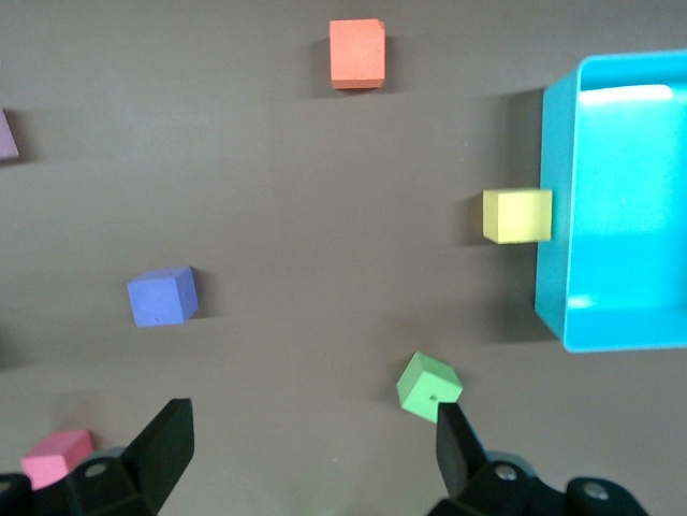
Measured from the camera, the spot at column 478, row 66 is 51 cm away.
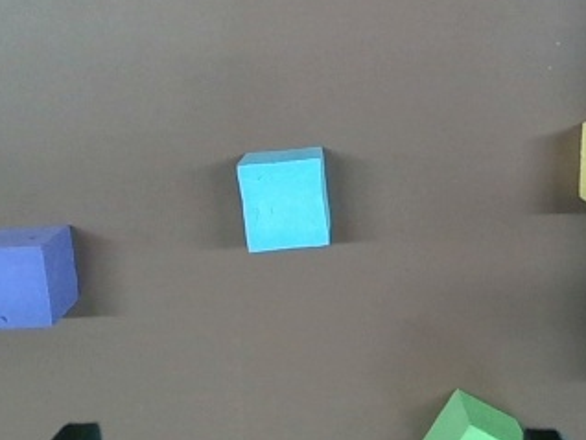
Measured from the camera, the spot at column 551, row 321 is 57 cm away.
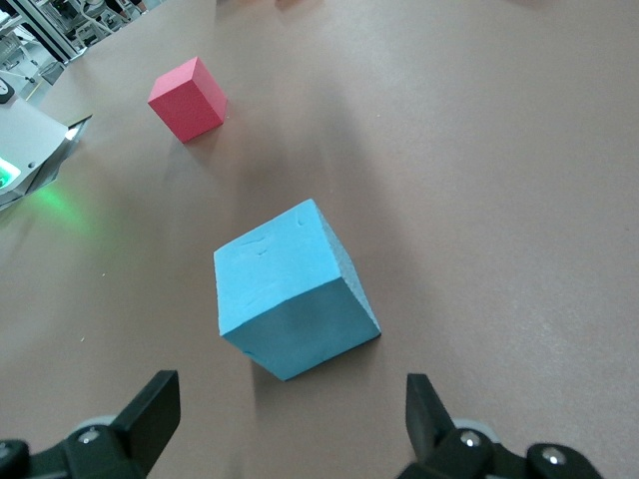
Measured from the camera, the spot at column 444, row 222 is 24 cm away.
